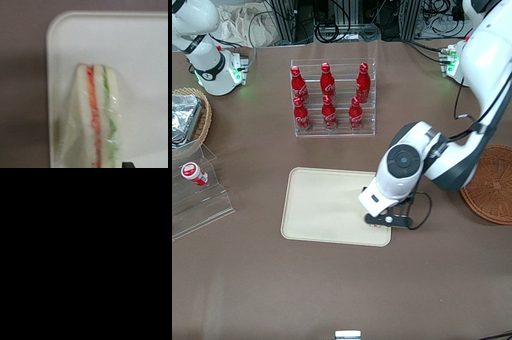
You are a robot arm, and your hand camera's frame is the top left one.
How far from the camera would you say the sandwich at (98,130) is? 265 millimeters
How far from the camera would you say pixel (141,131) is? 323 millimeters
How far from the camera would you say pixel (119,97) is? 312 millimeters
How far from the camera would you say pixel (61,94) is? 309 millimeters
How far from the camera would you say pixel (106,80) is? 299 millimeters
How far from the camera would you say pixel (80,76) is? 295 millimeters
